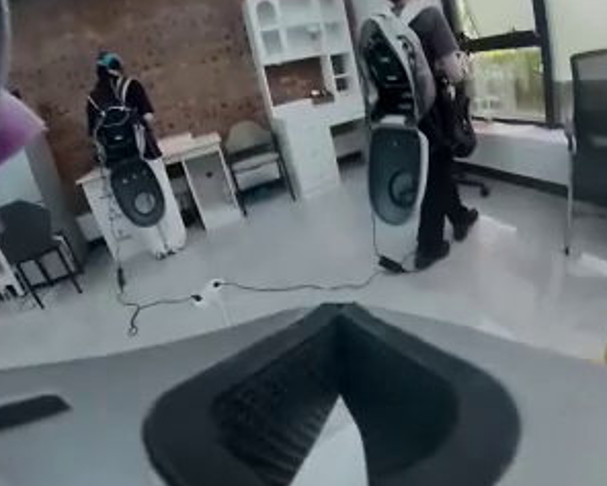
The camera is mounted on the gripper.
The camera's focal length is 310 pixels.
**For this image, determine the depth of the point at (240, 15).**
98.6 in

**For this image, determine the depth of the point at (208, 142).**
96.9 in

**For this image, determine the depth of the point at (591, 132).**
44.2 in

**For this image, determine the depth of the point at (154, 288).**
82.5 in

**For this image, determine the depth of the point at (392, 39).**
36.7 in

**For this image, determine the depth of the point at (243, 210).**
111.9 in

